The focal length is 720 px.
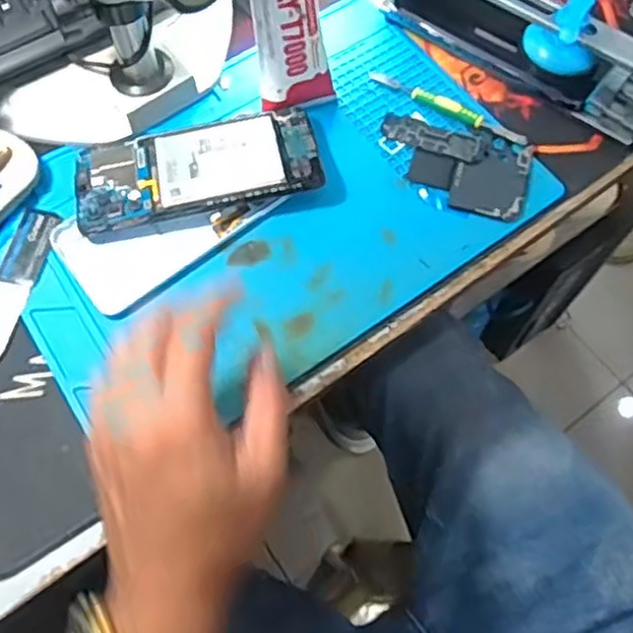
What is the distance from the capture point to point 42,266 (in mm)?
454

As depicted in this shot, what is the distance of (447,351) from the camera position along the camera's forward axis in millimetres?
624

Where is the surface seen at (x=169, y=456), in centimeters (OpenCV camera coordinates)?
(-6.3, 5.8, 31.1)

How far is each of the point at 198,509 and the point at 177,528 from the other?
1.2 cm

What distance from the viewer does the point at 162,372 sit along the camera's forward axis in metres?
0.33

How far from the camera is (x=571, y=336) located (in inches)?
46.96

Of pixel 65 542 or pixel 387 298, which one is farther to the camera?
pixel 387 298

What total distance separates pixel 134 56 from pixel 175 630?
34.0 cm

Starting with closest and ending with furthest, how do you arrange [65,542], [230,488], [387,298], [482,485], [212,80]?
[230,488], [65,542], [387,298], [212,80], [482,485]

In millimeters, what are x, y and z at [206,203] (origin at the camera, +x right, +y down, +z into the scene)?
(-70, -73, 450)

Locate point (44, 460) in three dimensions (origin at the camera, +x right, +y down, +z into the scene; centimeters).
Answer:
(-15.5, 8.0, 41.5)

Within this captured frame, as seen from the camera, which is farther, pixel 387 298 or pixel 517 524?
pixel 517 524

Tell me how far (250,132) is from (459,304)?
0.44 metres

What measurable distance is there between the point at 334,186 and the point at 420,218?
61 millimetres

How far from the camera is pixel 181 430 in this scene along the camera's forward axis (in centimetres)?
31.1

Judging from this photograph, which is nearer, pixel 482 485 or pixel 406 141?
pixel 406 141

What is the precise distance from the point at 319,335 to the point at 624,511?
0.29 meters

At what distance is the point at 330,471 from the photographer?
3.750 ft

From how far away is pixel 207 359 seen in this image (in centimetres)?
32.9

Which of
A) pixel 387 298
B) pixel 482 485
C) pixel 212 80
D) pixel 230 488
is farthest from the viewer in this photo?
pixel 482 485

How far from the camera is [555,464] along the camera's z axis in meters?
0.56

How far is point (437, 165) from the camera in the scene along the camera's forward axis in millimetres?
485

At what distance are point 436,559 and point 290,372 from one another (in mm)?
233
